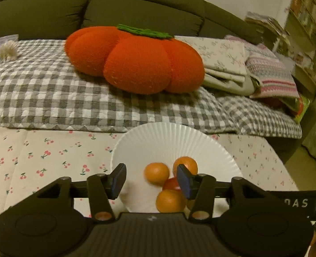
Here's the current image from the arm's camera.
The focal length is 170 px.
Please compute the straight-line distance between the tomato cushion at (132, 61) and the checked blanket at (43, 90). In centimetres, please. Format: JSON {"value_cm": 18.1}
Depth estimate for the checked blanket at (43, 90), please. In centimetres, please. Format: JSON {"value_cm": 25.6}
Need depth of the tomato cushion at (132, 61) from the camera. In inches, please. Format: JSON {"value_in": 10.7}
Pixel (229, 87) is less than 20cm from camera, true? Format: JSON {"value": false}
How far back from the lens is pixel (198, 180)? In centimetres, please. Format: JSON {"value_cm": 10.6}
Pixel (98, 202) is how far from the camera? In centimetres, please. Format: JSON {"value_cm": 7.0}
